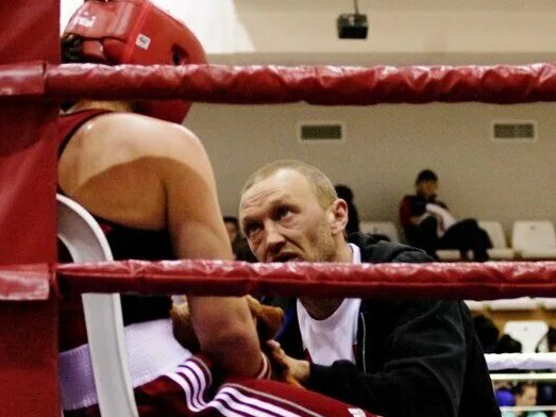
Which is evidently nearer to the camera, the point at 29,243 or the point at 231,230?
the point at 29,243

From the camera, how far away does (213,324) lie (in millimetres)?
2911

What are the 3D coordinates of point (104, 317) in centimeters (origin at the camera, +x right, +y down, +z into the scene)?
(-21, 13, 274)

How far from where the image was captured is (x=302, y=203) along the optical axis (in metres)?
3.84

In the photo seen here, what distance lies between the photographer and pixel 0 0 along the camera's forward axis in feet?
8.57

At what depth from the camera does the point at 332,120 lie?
63.1 feet

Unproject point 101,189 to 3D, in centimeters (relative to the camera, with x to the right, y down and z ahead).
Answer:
(-22, -2, 286)

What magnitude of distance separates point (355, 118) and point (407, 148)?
509 mm

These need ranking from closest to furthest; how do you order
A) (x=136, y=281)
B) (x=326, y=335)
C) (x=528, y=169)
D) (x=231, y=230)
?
1. (x=136, y=281)
2. (x=326, y=335)
3. (x=231, y=230)
4. (x=528, y=169)

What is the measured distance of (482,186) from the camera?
1928 cm

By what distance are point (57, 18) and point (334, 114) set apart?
54.3 feet

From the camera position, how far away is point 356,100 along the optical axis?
2631 mm

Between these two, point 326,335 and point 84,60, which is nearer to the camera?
point 84,60

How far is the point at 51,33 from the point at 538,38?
1415 cm

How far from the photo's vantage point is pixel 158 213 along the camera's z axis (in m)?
2.93

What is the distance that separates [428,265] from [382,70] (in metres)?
0.23

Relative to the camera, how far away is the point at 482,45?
16.5 meters

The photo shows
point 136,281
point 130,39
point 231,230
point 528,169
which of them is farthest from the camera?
point 528,169

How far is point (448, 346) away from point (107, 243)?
0.96 metres

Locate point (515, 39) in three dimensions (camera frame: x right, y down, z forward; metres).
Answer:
(1.72, -1.22, 16.50)

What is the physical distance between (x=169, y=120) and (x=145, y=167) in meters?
0.56

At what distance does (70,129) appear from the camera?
114 inches

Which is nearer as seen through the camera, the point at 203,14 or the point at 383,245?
the point at 383,245
